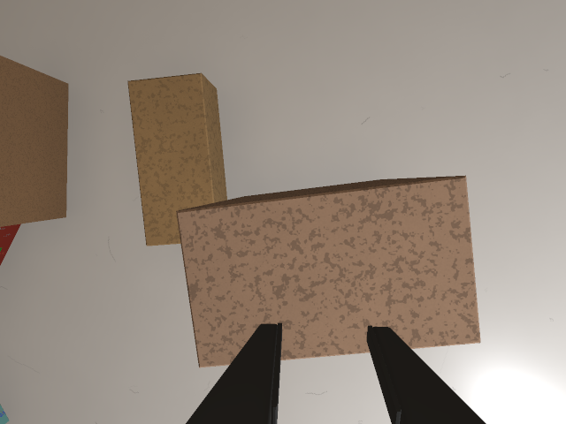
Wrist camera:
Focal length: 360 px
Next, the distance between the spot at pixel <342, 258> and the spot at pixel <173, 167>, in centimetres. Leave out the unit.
16
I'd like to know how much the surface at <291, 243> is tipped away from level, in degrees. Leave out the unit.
0
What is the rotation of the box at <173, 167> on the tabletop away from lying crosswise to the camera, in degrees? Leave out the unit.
85
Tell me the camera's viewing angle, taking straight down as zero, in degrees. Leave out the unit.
6
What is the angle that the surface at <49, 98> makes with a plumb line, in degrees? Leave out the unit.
0
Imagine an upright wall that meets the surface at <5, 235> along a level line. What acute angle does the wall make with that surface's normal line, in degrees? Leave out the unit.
90
